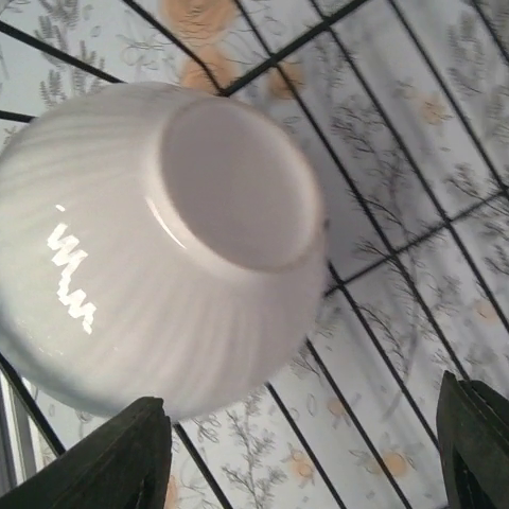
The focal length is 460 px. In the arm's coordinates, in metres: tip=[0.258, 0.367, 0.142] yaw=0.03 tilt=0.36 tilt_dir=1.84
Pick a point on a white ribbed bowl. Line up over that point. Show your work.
White ribbed bowl: at (147, 244)
Spot straight below the gripper: (328, 302)
Gap right in the picture ≈ -0.038 m
Gap up in the picture ≈ 0.037 m
Picture right, in the arm's axes = (cos(yaw), sin(yaw)) = (cos(0.03), sin(0.03)) = (1.000, 0.030)
Picture up, in the arm's axes = (-sin(yaw), cos(yaw)) = (-0.030, 1.000)
Move = gap right * picture right + gap up * picture up = -0.038 * (1.000, 0.030) + 0.037 * (-0.030, 1.000) = (-0.039, 0.036) m
New position = tip + move = (0.258, 0.367) + (-0.039, 0.036) = (0.219, 0.403) m
Distance to move = sqrt((-0.039)^2 + 0.036^2) = 0.053 m
Lined up to begin with (within 0.02 m)? 0.053 >= 0.02, so no
